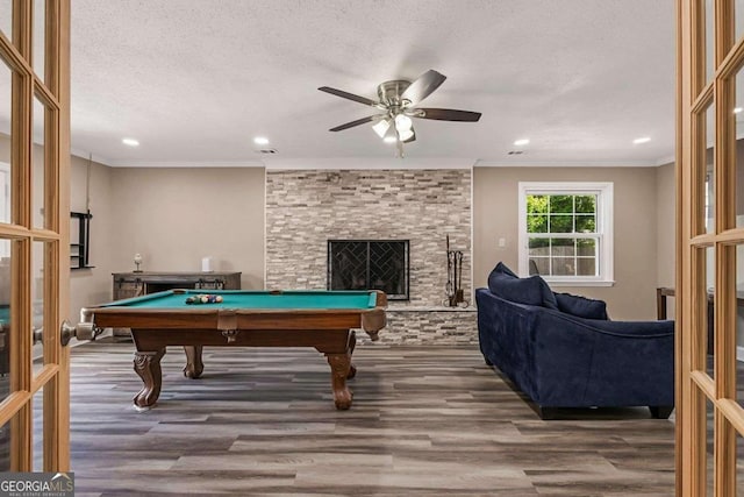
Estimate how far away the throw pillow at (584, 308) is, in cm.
289.1
